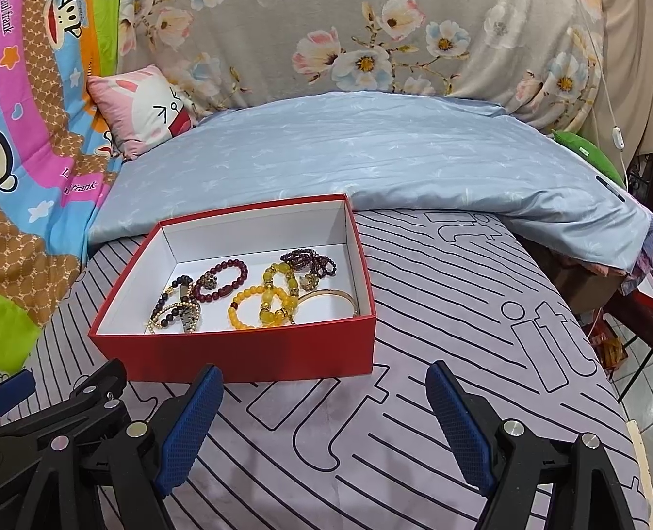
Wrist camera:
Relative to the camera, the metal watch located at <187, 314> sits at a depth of 0.275 m.
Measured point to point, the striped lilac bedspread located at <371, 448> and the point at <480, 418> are 0.131 m apart.
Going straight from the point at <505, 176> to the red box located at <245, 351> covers 0.502 m.
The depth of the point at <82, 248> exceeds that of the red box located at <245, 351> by 0.211 m.
